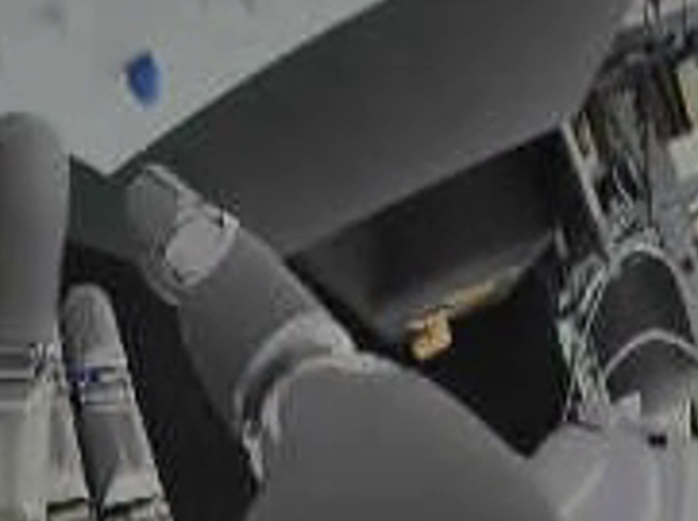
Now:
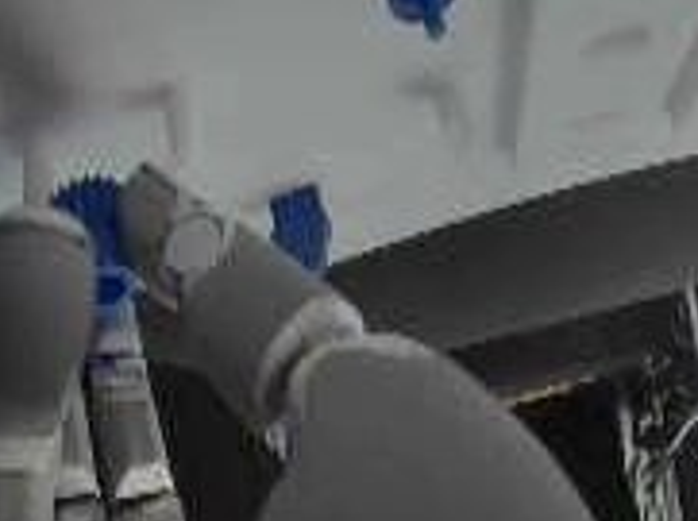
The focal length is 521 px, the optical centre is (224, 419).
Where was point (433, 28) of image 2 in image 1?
out of view
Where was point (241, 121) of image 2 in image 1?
[93, 17]
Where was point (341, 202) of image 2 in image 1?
[167, 63]
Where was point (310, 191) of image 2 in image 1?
[143, 55]
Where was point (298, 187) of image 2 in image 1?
[137, 55]
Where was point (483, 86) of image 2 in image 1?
out of view
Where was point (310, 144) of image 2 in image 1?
[134, 25]
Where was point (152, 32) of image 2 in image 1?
out of view
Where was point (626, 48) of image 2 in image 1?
out of view
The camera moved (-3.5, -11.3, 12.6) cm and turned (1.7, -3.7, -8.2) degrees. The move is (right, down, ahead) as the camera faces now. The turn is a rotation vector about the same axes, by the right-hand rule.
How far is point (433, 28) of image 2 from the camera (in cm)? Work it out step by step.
Match in image 1: out of view, so can't triangulate
Estimated depth ~ 7.7 cm
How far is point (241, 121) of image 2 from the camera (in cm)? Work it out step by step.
Match in image 1: (93, 17)
Lens distortion: too large to triangulate
Estimated depth ~ 13.4 cm
